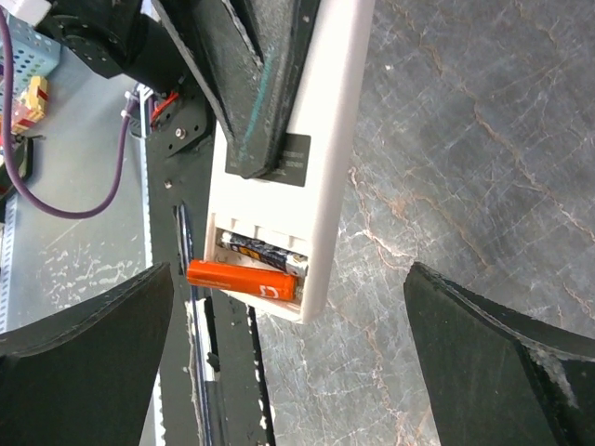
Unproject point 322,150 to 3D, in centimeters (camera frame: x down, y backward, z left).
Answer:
(-2.3, -12.8, -0.8)

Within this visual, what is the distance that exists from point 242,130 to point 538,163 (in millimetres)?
176

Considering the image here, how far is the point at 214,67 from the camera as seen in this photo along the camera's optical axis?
0.451 ft

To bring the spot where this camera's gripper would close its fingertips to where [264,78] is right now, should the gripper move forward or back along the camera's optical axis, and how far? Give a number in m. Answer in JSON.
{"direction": "back", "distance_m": 0.023}

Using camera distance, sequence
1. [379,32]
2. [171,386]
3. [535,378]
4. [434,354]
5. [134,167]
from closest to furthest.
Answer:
[535,378] < [434,354] < [379,32] < [171,386] < [134,167]

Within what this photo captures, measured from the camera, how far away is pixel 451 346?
0.349 ft

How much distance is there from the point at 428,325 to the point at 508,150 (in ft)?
0.514

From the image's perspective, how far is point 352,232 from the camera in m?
0.283

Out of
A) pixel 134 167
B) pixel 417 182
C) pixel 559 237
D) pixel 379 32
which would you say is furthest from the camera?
pixel 134 167

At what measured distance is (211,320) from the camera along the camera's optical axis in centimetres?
34.5

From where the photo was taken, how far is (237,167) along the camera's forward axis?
0.483 ft

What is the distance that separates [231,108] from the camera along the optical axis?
137mm

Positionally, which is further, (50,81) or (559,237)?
(50,81)

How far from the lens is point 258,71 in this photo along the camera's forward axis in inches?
5.01

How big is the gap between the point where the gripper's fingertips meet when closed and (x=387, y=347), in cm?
13.3

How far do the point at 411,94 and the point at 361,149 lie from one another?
50mm

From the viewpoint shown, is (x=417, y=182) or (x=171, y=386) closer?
(x=417, y=182)

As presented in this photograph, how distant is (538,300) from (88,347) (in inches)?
8.35

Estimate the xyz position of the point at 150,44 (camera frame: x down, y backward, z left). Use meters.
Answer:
(-0.171, -0.381, 0.141)

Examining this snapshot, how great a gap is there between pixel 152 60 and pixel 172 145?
0.083 m

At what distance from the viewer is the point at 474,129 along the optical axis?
0.248m

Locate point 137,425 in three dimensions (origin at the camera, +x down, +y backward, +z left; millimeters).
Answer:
(57, -113, 46)

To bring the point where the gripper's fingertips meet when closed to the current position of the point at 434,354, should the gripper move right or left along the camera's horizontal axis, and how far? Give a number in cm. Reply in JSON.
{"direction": "right", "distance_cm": 4.4}

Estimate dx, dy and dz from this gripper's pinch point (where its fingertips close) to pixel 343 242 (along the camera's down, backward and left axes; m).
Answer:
(-0.004, -0.136, -0.036)

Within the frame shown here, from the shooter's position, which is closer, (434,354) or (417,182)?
(434,354)

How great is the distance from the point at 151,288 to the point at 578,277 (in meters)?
0.203

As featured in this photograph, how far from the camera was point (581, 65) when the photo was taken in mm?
221
